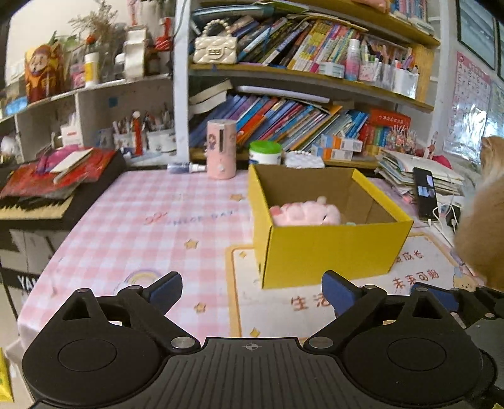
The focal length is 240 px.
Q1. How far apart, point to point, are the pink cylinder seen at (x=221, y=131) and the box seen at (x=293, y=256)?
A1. ~41.5 cm

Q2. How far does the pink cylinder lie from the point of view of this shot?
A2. I'd estimate 58.6 cm.

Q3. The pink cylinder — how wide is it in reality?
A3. Just about 8.2 cm.

